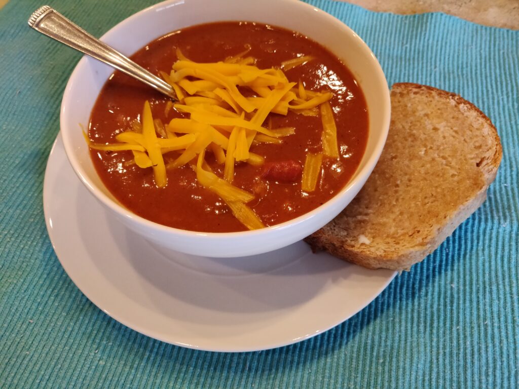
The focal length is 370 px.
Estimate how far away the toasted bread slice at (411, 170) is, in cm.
20.9
